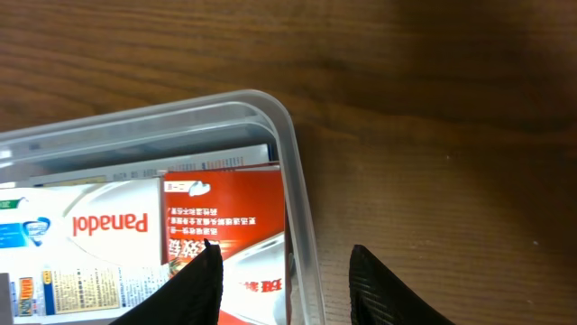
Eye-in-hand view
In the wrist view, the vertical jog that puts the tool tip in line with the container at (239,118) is 0.009 meters up.
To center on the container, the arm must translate left.
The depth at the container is 0.220 meters.
